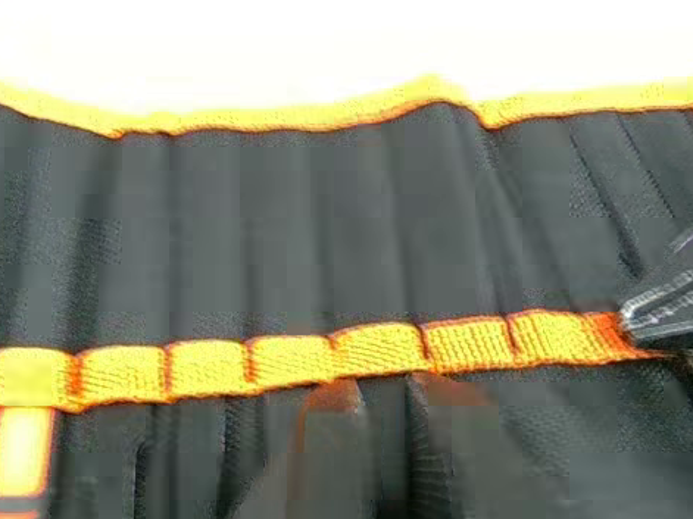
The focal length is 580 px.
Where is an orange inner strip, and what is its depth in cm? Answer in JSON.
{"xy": [21, 431], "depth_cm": 9.3}
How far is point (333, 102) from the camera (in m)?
0.148
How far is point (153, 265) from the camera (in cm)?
11.3
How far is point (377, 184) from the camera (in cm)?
12.8
